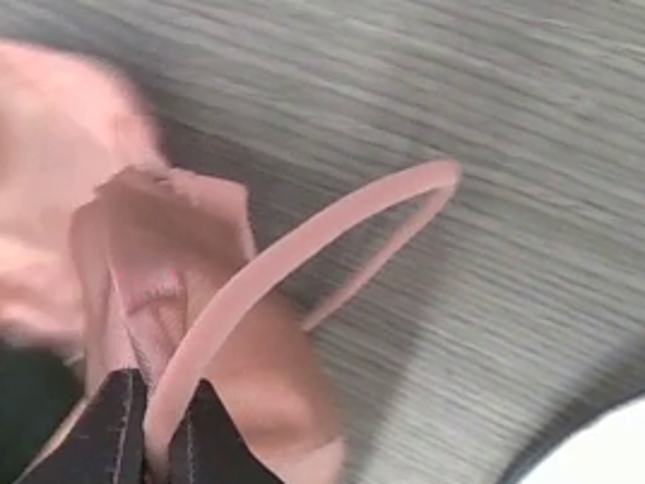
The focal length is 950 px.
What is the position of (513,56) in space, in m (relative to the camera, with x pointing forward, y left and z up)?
(0.229, -0.043, 0.043)

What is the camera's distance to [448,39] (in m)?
0.23

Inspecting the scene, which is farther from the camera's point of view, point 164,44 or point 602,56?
point 164,44

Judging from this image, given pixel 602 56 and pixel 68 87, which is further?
pixel 68 87

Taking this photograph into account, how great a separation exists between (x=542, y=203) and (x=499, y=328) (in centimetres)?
3.2

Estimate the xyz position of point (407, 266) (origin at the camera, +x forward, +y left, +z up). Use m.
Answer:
(0.242, -0.021, -0.006)

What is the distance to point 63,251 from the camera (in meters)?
0.26

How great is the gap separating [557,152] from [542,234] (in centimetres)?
1.9

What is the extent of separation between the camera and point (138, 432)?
0.393ft

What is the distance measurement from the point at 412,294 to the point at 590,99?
0.201 ft

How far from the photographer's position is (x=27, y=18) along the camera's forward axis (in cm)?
26.2

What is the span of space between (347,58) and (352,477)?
0.11 m

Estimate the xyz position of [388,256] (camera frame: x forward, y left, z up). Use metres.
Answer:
(0.242, -0.016, -0.004)

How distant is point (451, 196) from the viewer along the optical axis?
0.777ft

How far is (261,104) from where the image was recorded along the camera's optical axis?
247mm

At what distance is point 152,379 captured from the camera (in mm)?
135

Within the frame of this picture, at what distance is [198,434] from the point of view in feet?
0.37

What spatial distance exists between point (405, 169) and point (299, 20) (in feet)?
0.15

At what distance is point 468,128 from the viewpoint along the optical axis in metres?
0.23

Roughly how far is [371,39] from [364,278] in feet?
0.19
